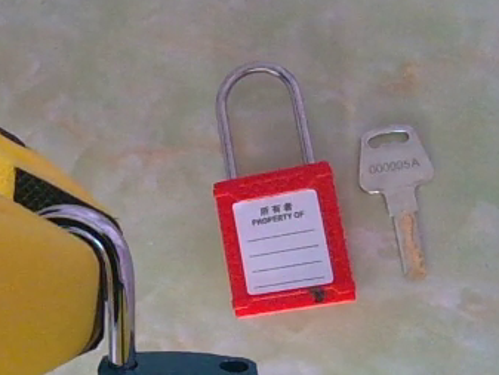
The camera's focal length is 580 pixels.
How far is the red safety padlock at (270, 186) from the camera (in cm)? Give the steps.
Actual size ≈ 3.8 cm
Edge pixels: (216, 196), (332, 176)
Apparent size = √((332 − 216)² + (196 − 176)²) = 118 px
Depth = focal length × actual size ÷ apparent size = 580 × 3.8 ÷ 118 = 18.7 cm
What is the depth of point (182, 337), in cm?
20.9
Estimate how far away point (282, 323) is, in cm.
20.1
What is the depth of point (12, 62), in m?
0.240
